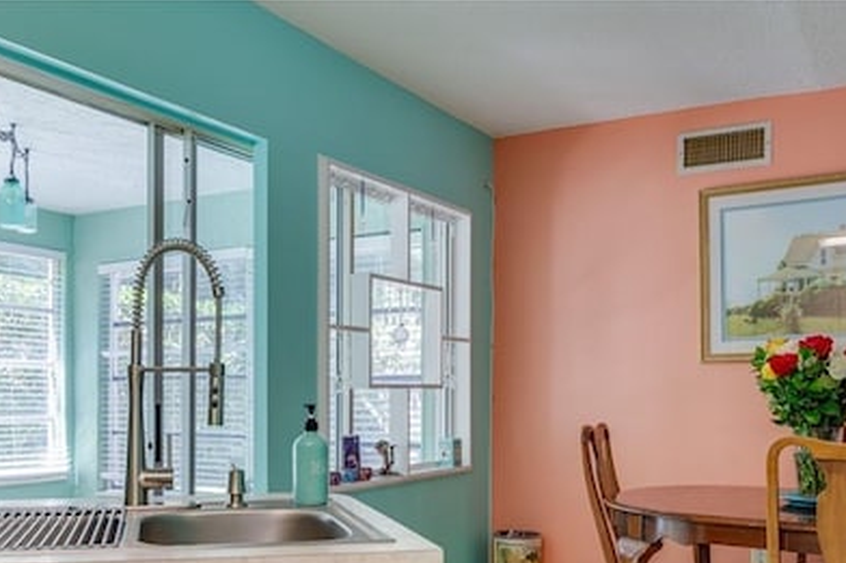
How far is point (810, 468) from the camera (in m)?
2.84
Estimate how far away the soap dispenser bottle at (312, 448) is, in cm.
186.7
